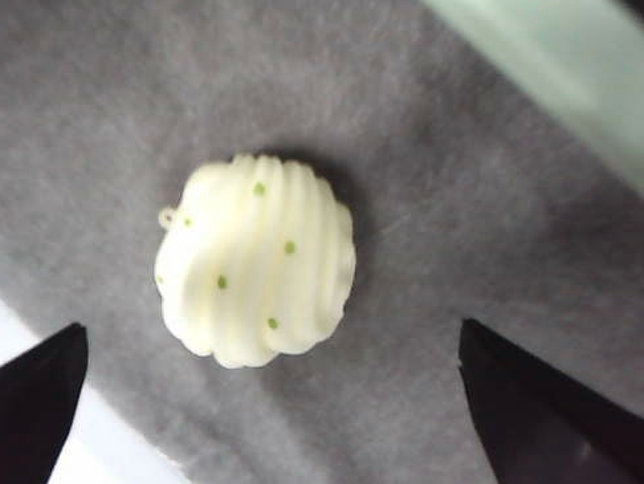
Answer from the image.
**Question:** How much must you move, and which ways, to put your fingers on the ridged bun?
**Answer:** 0.5 centimeters to the left, then 0.4 centimeters up, then 3.0 centimeters forward.

